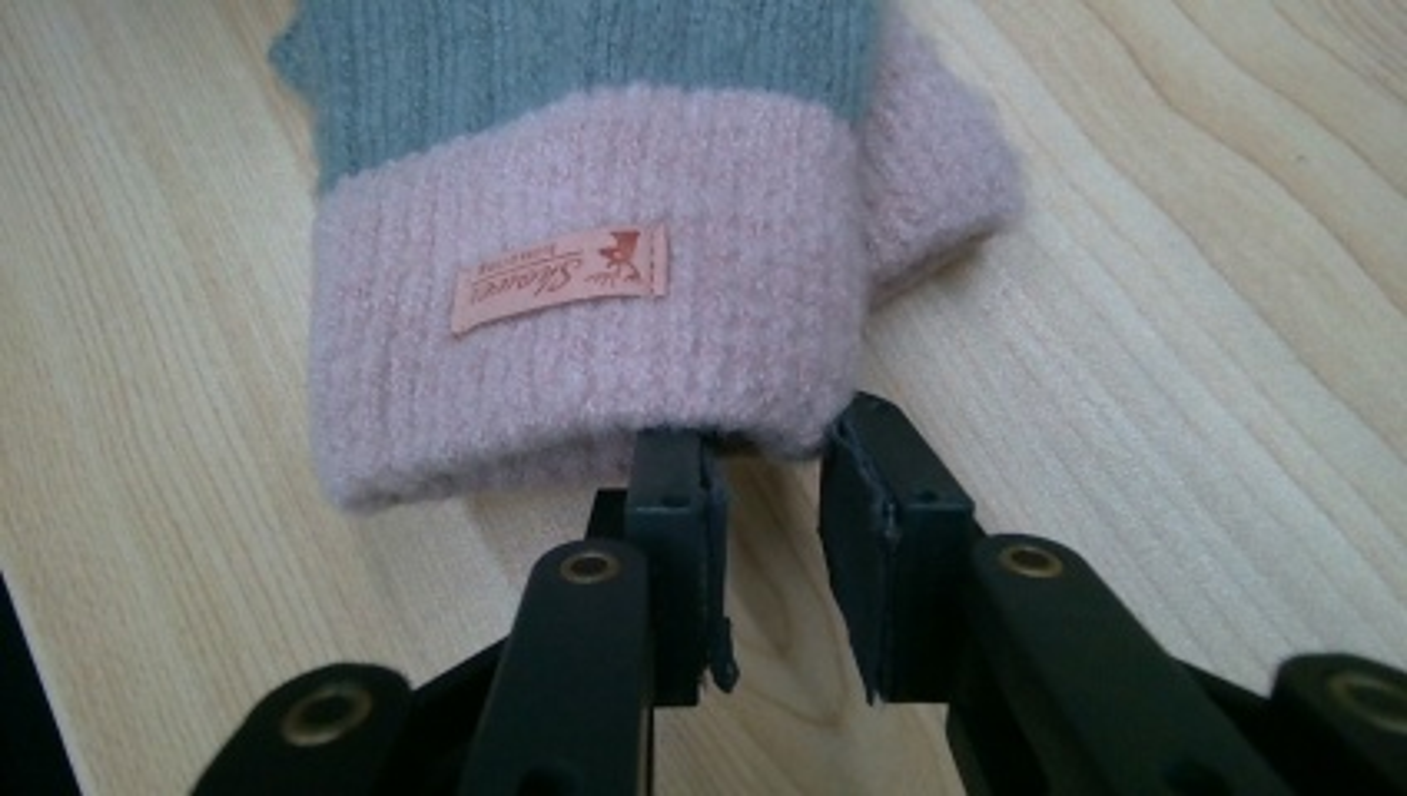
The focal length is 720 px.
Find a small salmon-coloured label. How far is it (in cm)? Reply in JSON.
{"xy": [602, 263], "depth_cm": 8.2}
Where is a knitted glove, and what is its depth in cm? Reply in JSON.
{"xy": [638, 124], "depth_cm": 8.7}
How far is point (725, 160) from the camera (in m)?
0.084
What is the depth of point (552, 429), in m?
0.080
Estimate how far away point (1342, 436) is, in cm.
11.8
